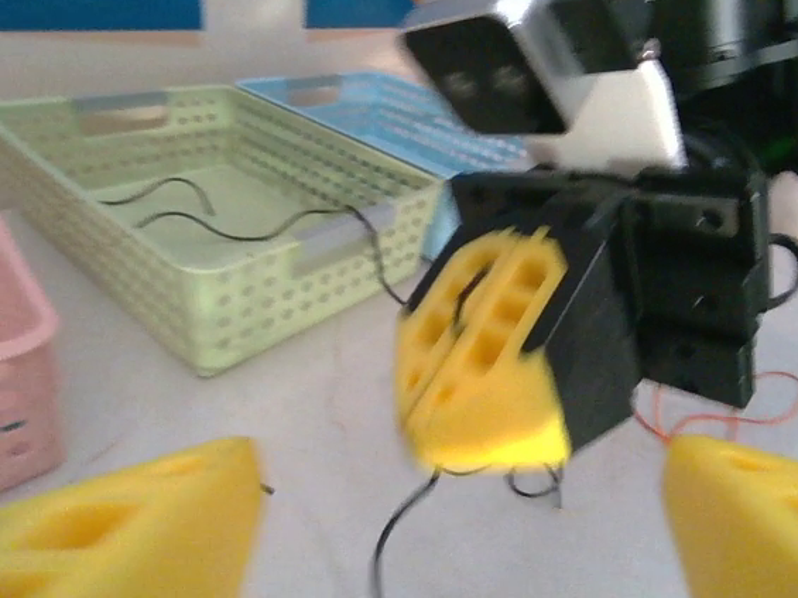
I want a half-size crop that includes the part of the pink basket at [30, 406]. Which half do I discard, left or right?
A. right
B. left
A.
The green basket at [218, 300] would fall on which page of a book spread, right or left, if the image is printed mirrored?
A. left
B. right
B.
